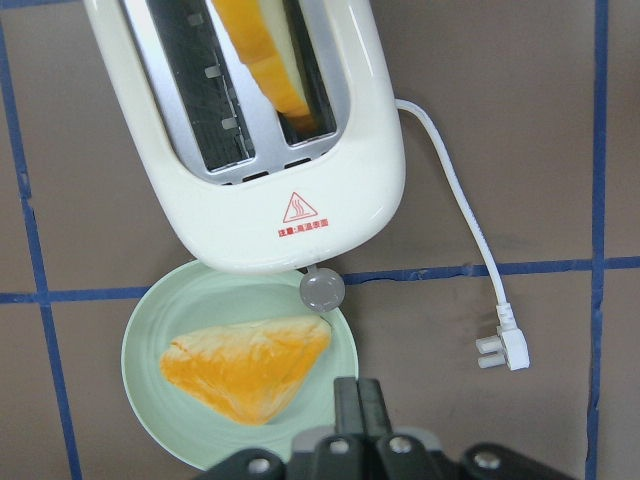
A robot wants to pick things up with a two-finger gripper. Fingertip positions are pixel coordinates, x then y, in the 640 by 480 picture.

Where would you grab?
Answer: [[482, 316], [527, 312]]

